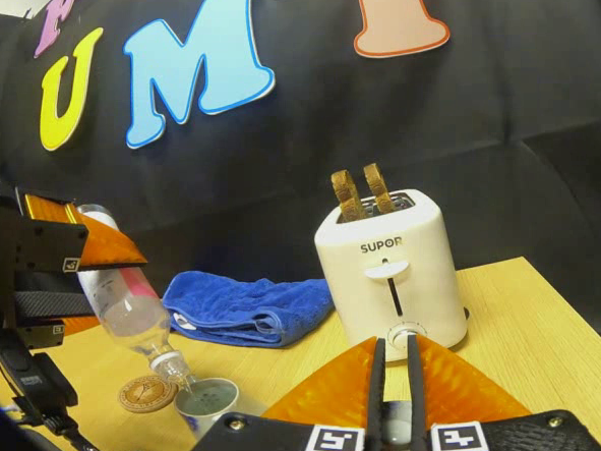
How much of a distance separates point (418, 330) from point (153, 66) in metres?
0.677

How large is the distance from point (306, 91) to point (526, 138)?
0.359 metres

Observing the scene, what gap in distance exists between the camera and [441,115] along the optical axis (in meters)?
0.435

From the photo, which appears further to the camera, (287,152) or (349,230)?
(287,152)

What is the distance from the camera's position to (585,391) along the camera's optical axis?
0.472ft

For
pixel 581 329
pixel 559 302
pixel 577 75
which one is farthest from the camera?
pixel 577 75

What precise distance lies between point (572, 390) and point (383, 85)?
50.5cm

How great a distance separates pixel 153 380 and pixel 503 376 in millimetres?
391

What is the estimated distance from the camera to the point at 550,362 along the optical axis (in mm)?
196

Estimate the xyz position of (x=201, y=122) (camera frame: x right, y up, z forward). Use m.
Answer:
(-0.184, 0.196, 0.531)

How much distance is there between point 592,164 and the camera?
1.103ft

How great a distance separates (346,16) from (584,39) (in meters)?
0.409

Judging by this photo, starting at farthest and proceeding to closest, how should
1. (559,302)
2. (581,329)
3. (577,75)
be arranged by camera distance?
(577,75) → (559,302) → (581,329)

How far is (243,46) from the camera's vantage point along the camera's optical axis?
472 millimetres

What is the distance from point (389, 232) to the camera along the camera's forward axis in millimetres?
255

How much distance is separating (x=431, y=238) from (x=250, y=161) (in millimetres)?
364

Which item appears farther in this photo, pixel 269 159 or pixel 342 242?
pixel 269 159

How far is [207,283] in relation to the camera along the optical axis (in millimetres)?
606

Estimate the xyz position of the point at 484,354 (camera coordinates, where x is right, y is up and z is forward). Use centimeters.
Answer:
(16.5, -14.7, 25.2)

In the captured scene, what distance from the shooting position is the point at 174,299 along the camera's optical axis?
556 mm

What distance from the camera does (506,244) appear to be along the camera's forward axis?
44.4cm

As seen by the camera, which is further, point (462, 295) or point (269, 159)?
point (269, 159)

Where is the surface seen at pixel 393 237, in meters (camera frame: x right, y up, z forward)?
(0.074, -0.012, 0.255)
